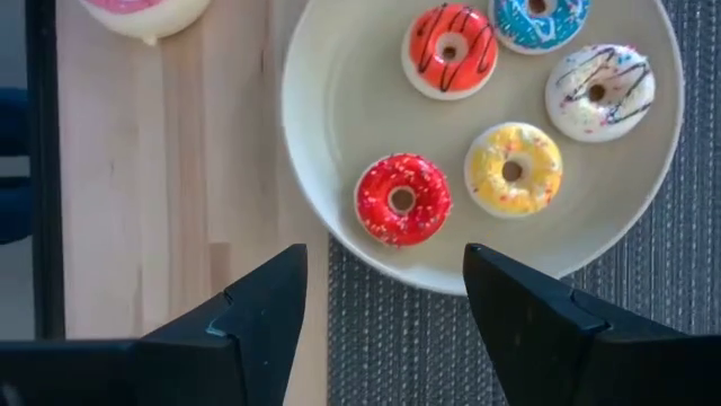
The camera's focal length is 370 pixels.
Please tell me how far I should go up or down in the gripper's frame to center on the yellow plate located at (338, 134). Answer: Target offset 0.8 inches up.
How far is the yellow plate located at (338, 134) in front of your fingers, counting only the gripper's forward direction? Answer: I'd say 4.4 inches.
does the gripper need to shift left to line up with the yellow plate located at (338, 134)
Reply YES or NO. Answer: YES
